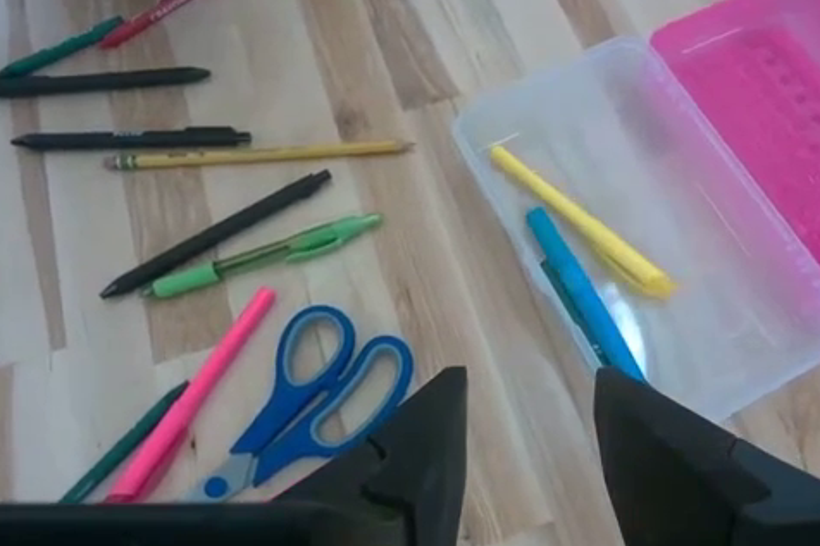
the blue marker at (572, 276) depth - 313 millimetres
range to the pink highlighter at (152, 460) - 281 millimetres
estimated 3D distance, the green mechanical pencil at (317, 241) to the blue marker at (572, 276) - 147 millimetres
